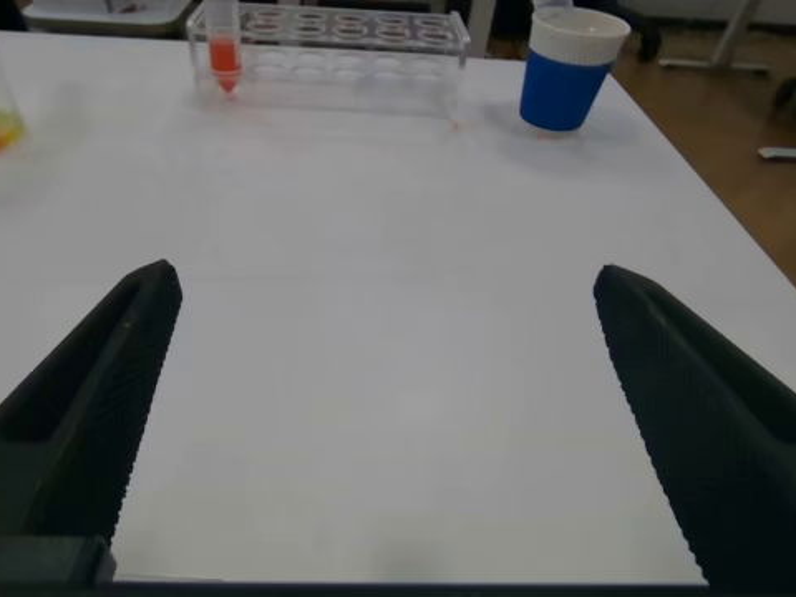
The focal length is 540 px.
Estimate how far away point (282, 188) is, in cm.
40.8
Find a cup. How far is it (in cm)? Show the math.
Position in the image: (577, 33)
Opposite edges: (526, 63), (606, 75)
Size in pixels = √((606 - 526)² + (75 - 63)²) = 81 px
Physical size ≈ 6.6 cm
Depth = focal length · physical size / size in pixels = 540 · 6.6 / 81 = 44.0 cm
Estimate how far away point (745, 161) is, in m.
2.001
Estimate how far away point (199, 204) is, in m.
0.387
